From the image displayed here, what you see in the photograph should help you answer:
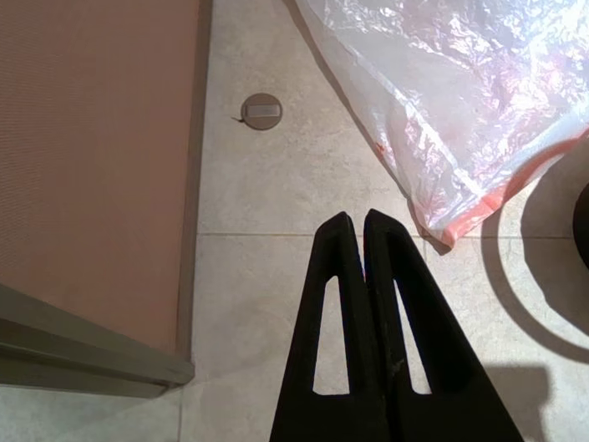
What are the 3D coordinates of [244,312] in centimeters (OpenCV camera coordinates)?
(-6.5, 11.8, 70.1)

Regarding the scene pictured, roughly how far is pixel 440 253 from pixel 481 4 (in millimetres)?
378

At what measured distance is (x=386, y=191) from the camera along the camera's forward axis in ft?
2.457

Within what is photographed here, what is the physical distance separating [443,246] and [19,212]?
574 millimetres

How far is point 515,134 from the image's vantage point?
0.767 m

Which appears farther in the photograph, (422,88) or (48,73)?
(422,88)

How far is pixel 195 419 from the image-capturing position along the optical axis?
0.659 m

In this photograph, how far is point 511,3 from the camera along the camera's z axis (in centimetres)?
80.7

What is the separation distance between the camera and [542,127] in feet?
2.532

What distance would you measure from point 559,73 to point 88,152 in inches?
27.30

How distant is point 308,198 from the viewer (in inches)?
29.46

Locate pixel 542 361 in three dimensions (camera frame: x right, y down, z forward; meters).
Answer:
(0.318, 0.180, 0.676)

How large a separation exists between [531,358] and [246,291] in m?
0.377

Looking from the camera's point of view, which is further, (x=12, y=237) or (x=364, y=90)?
(x=364, y=90)

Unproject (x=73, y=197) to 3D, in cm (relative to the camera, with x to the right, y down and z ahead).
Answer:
(-13.3, -1.4, 33.1)

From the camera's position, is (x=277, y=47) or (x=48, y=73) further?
(x=277, y=47)

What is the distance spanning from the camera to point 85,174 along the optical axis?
35.0 cm

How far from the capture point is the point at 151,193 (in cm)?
51.6

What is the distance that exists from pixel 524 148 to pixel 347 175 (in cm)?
25.3

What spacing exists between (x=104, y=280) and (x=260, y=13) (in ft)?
1.929

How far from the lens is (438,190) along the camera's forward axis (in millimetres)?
745
